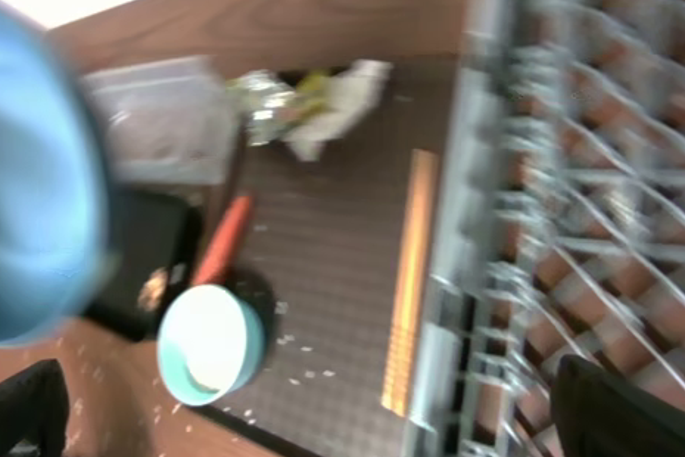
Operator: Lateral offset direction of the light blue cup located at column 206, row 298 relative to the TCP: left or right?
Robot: left
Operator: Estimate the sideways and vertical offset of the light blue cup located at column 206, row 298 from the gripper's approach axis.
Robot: left: 11.9 cm; down: 21.6 cm
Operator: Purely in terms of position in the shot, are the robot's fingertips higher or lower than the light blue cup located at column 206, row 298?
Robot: lower
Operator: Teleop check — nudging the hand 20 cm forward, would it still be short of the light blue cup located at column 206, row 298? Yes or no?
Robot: yes
